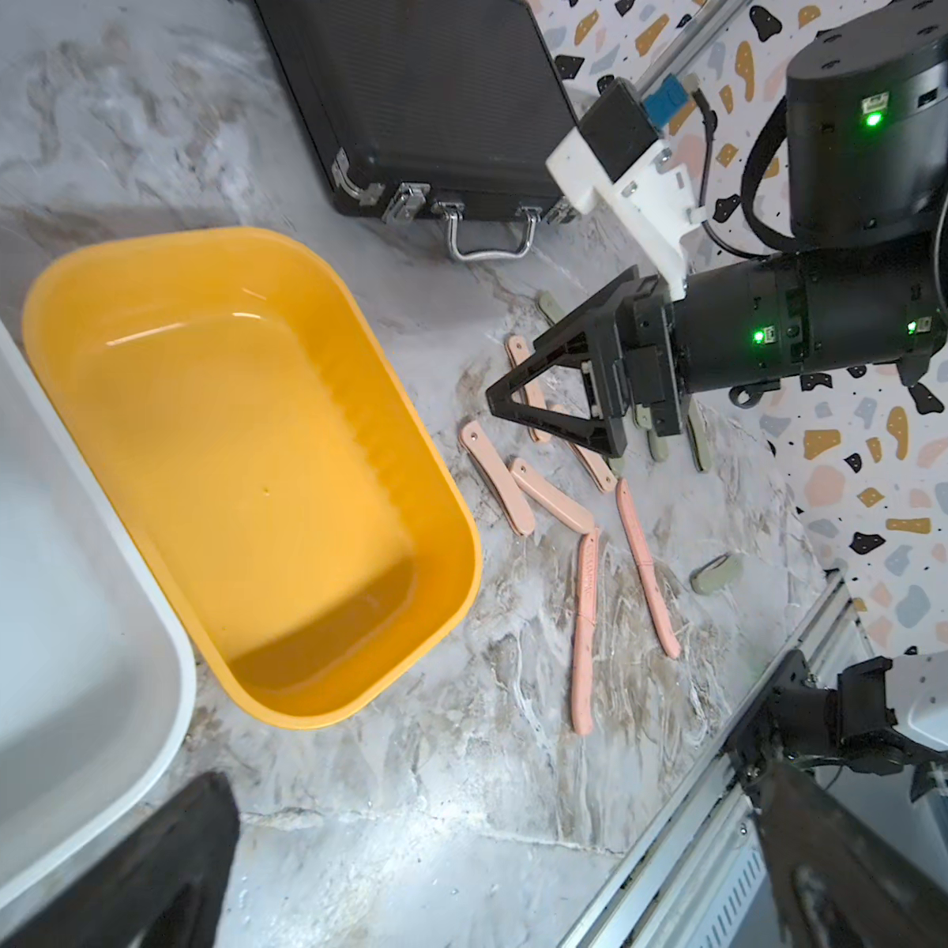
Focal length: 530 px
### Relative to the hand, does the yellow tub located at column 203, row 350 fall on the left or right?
left

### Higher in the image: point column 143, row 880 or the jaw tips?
the jaw tips

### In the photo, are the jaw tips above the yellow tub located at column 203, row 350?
no

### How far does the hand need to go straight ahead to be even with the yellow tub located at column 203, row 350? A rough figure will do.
26 centimetres

